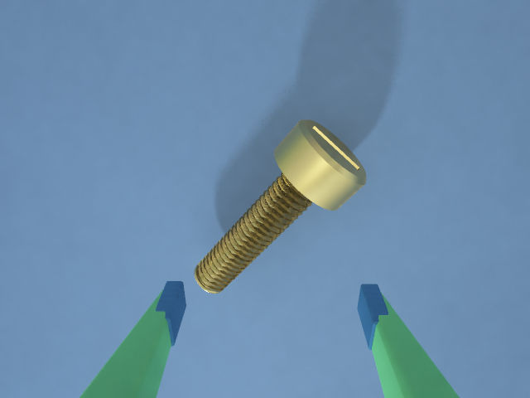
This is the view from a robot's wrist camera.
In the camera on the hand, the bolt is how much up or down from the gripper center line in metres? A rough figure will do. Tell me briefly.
Just 0.01 m up.
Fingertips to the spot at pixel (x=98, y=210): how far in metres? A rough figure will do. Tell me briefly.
Estimated at 0.15 m.
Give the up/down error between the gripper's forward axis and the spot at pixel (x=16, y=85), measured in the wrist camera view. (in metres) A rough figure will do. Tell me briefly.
Looks like 0.05 m up.
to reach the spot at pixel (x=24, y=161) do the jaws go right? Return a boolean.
false
